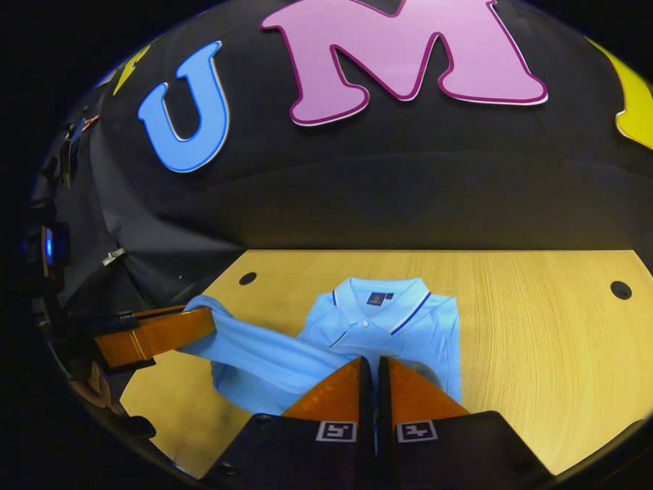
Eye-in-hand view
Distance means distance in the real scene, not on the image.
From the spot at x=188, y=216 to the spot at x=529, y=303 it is 0.822 meters.
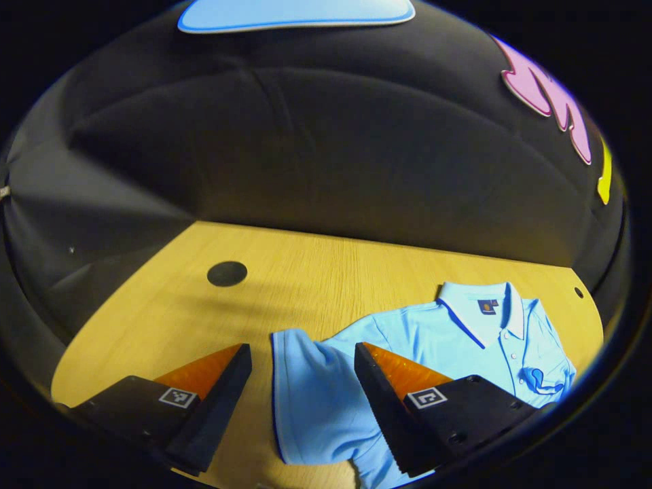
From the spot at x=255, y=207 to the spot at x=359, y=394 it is 0.293 meters.
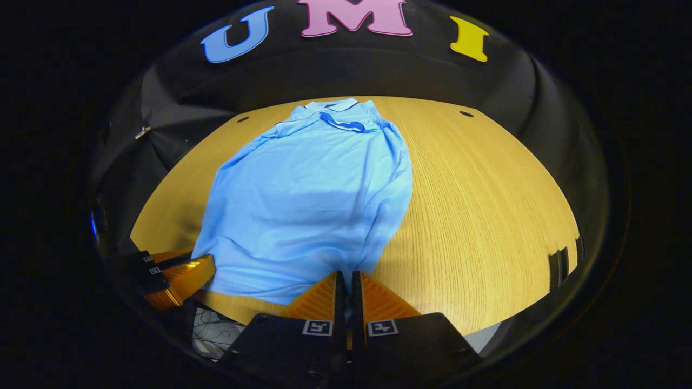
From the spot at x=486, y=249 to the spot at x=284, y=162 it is 0.327 meters.
